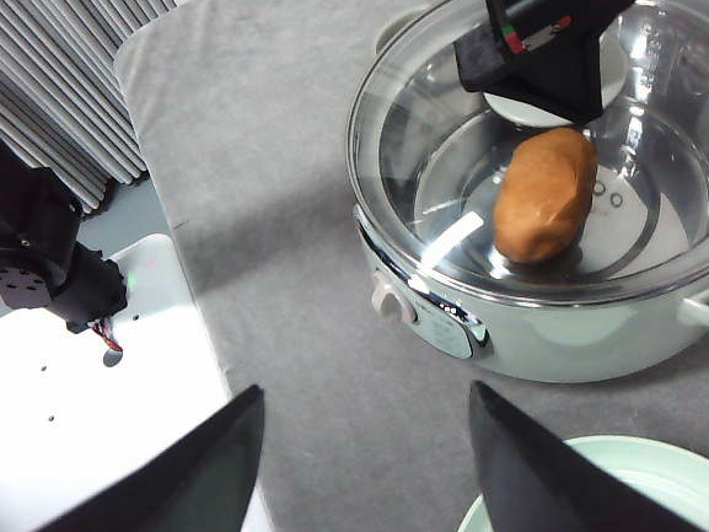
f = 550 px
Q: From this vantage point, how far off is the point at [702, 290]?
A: Maybe 25.6 centimeters.
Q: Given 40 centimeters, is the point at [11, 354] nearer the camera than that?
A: no
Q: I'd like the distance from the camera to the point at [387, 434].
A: Looks like 38.9 centimeters.
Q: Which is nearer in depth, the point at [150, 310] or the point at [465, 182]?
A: The point at [465, 182], by the look of it.
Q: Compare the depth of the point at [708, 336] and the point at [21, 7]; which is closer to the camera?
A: The point at [708, 336] is closer.
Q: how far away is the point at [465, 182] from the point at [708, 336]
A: Close to 19.4 centimeters.
